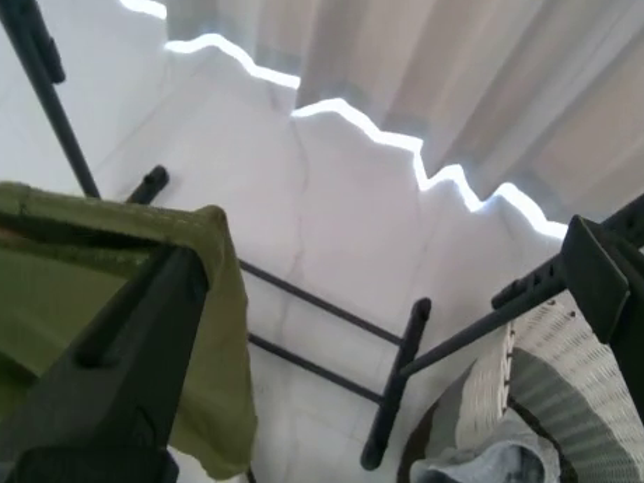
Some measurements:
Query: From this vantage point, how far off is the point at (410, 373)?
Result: Looks like 934 mm.
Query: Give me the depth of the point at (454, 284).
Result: 1169 mm, roughly.
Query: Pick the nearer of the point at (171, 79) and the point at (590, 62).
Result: The point at (590, 62) is nearer the lens.
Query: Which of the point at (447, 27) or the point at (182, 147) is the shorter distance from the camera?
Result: The point at (447, 27).
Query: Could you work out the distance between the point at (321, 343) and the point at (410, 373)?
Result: roughly 217 mm
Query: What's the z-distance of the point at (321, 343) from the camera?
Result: Approximately 1036 mm.
